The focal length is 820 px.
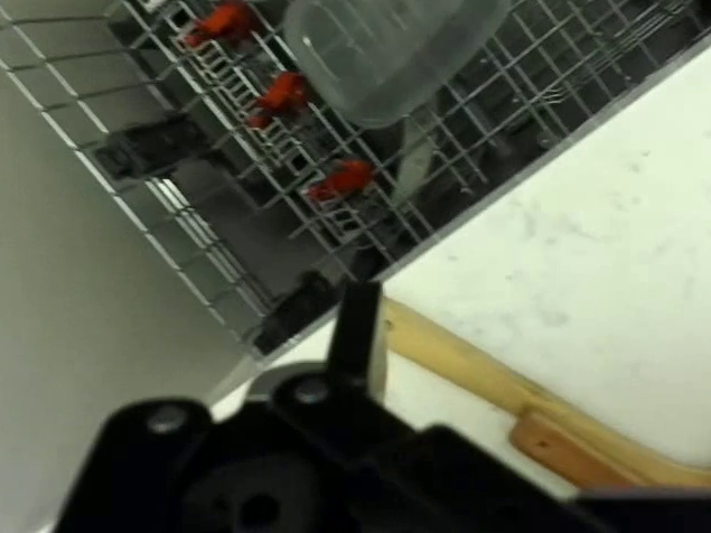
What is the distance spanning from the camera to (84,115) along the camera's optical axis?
787 millimetres

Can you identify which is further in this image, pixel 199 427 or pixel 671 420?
pixel 671 420

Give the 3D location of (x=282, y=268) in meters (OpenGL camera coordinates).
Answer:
(-0.074, -0.001, -0.875)

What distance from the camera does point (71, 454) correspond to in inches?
27.74

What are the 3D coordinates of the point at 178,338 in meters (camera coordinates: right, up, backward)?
(-0.171, -0.071, -0.839)

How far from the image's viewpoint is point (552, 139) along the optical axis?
0.756 m

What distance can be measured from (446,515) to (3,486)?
2.104 ft

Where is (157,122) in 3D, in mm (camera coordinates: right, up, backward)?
(-188, 139, -817)

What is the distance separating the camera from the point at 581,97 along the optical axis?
0.778 metres

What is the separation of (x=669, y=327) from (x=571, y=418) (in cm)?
7.2

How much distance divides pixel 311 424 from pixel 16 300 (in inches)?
25.98

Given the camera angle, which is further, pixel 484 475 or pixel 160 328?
pixel 160 328

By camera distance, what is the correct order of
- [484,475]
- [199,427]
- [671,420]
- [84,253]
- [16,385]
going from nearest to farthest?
[484,475]
[199,427]
[671,420]
[16,385]
[84,253]

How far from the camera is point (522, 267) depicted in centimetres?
43.0

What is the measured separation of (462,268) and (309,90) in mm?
411

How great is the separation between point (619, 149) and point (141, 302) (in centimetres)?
54.7

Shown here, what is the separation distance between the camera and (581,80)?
2.569 feet

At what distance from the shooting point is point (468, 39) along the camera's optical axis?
27.56 inches

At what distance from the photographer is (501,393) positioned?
1.463 ft

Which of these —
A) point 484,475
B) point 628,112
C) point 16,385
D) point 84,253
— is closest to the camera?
point 484,475

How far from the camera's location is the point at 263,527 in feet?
0.391

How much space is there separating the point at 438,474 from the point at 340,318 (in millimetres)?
53

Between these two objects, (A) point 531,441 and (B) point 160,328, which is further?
(B) point 160,328
